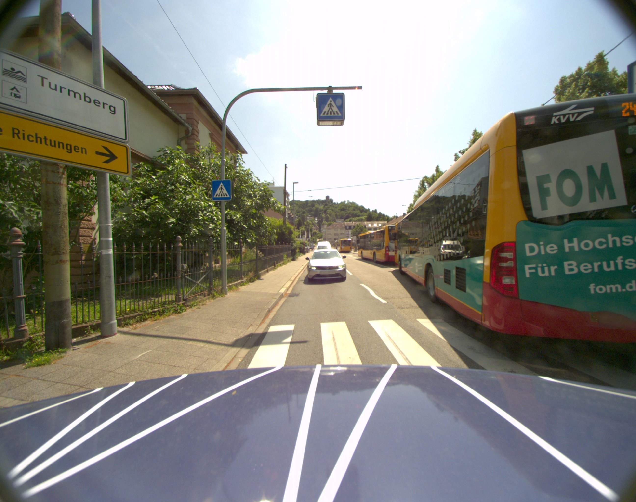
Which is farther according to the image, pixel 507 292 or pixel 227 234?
pixel 227 234

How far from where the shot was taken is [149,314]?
467 cm

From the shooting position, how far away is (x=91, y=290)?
370 centimetres

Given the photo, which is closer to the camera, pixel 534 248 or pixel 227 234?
pixel 534 248

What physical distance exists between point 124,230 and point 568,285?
11167 mm

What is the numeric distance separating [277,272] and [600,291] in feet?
40.9

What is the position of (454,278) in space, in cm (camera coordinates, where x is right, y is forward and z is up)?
(242, 399, -44)

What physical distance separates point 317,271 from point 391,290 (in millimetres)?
3209

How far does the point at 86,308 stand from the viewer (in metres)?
3.65

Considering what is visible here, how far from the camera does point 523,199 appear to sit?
8.30 ft

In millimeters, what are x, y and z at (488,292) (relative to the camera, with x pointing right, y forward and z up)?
(2174, 2870, -506)

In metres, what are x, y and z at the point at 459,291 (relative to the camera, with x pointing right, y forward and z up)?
(2.44, 3.87, -0.66)

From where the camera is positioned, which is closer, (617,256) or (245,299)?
(617,256)

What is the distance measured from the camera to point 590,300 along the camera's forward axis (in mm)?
2381

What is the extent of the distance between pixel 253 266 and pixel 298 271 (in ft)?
17.2

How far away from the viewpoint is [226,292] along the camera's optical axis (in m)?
6.97

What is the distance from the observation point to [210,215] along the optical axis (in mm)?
8224

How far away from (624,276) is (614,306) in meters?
0.32

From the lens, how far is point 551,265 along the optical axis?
2.45 metres

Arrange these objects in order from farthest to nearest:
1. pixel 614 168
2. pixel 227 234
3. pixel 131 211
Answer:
pixel 227 234 > pixel 131 211 > pixel 614 168

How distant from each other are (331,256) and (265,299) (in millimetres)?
5781

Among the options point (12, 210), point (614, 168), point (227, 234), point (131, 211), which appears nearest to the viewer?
point (614, 168)

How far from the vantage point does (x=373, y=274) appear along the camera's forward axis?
12262mm
